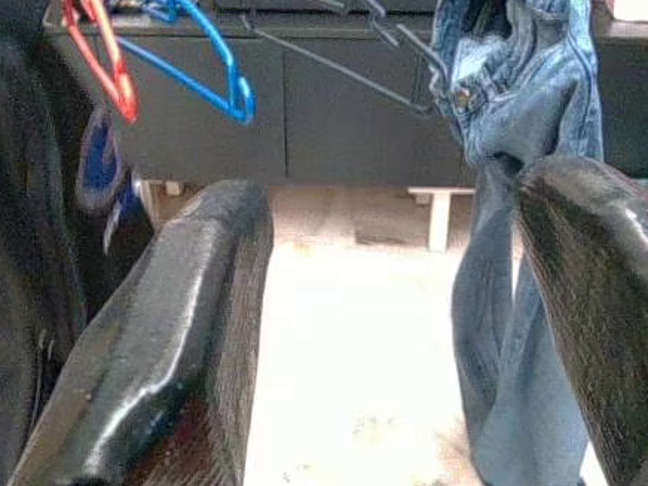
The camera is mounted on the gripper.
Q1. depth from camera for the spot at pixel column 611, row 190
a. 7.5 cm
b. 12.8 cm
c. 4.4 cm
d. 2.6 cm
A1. a

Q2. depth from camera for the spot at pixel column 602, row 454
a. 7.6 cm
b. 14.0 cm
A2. a

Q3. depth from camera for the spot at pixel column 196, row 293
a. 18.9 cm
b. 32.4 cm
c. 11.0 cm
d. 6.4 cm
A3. d

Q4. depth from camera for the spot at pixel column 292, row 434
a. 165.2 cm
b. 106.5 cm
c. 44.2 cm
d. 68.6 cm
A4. b

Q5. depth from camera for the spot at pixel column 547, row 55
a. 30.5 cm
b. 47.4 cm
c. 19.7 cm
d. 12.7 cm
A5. b

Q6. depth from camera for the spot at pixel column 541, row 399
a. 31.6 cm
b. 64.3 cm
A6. b

